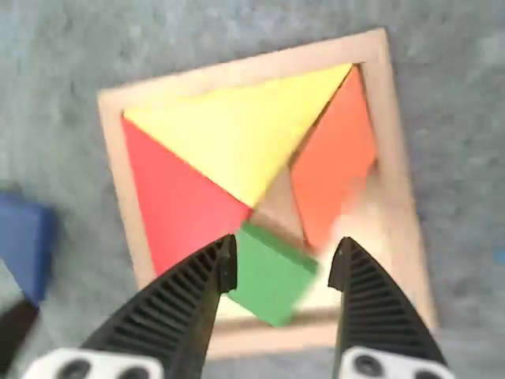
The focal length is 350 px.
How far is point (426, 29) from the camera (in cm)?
14.1
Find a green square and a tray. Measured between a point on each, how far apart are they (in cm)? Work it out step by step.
Green square: pixel (272, 272), depth ~ 14.6 cm
Tray: pixel (237, 71), depth ~ 14.4 cm
Difference in the image plane ~ 8.3 cm
Depth difference = 14.6 - 14.4 = 0.2 cm
Distance = sqrt(difference in the image plane**2 + depth difference**2) = sqrt(8.3**2 + 0.2**2) = 8.3 cm
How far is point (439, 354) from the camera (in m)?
0.08
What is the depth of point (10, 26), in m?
0.17
